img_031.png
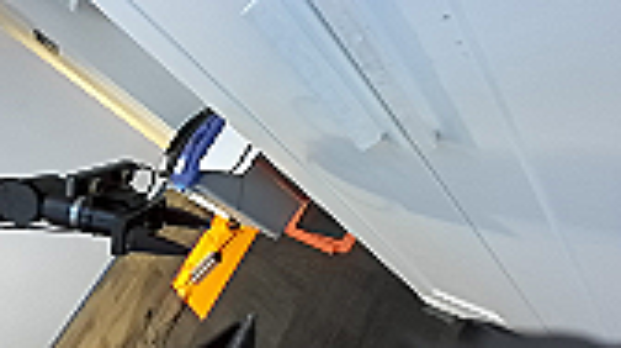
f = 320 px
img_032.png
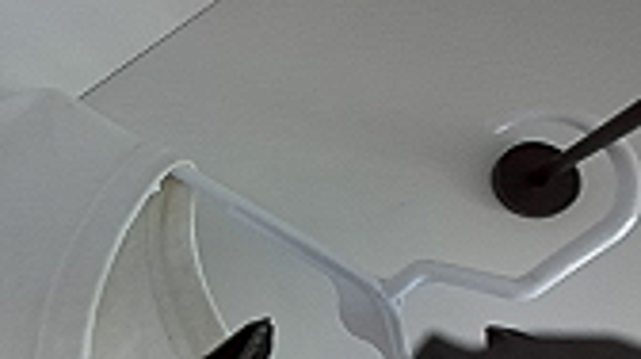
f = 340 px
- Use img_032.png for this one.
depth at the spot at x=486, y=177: 27 cm.
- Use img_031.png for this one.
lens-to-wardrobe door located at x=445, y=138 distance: 34 cm.
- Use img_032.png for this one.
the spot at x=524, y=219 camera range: 26 cm.
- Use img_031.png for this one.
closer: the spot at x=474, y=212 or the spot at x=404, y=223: The spot at x=474, y=212.
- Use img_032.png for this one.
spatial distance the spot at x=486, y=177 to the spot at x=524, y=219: 4 cm.
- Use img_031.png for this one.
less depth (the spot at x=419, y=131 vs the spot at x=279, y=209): The spot at x=419, y=131.
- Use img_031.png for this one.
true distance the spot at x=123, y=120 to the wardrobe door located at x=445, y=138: 217 cm.
